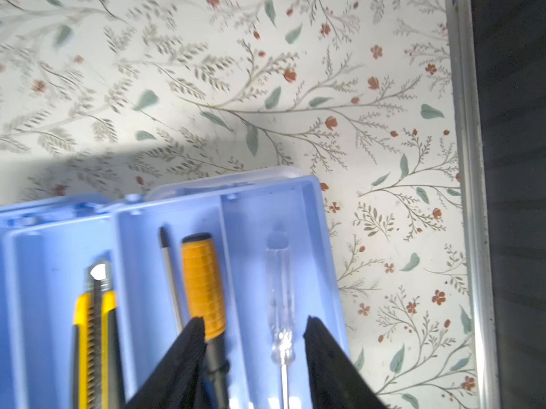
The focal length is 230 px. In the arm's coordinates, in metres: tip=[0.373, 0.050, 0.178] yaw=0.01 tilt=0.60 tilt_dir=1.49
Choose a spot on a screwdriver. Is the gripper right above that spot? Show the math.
Screwdriver: pixel (203, 283)
Spot straight below the gripper: (248, 293)
Gap right in the image ~ -0.026 m
Gap up in the image ~ 0.010 m
Image right, in the arm's axes = (cos(yaw), sin(yaw)) = (cos(0.01), sin(0.01)) = (1.000, 0.010)
Image up, in the arm's axes = (-sin(yaw), cos(yaw)) = (-0.010, 1.000)
Move = gap right * image right + gap up * image up = -0.026 * (1.000, 0.010) + 0.010 * (-0.010, 1.000) = (-0.026, 0.010) m
New position = tip + move = (0.373, 0.050) + (-0.026, 0.010) = (0.347, 0.060) m
Length of the move = sqrt((-0.026)**2 + 0.010**2) = 0.028 m
Lined up (within 0.02 m)? 0.028 >= 0.02, so no
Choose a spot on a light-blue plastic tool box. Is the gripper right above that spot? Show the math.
Light-blue plastic tool box: pixel (16, 253)
Spot straight below the gripper: (248, 293)
Gap right in the image ~ -0.159 m
Gap up in the image ~ 0.024 m
Image right, in the arm's axes = (cos(yaw), sin(yaw)) = (cos(0.01), sin(0.01)) = (1.000, 0.010)
Image up, in the arm's axes = (-sin(yaw), cos(yaw)) = (-0.010, 1.000)
Move = gap right * image right + gap up * image up = -0.159 * (1.000, 0.010) + 0.024 * (-0.010, 1.000) = (-0.159, 0.022) m
New position = tip + move = (0.373, 0.050) + (-0.159, 0.022) = (0.214, 0.072) m
Length of the move = sqrt((-0.159)**2 + 0.022**2) = 0.161 m
Lined up (within 0.02 m)? 0.161 >= 0.02, so no
